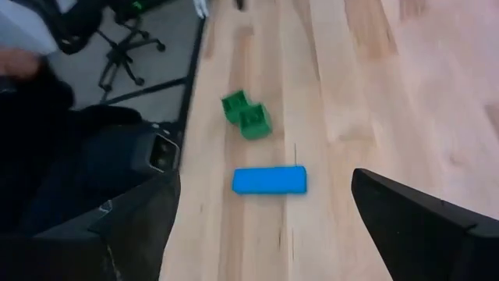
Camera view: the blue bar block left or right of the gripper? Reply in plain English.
With the gripper as reference, the blue bar block sits to the right.
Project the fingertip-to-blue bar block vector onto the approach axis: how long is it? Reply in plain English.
For the fingertips to be even with the blue bar block, the arm must advance 12.0 cm.
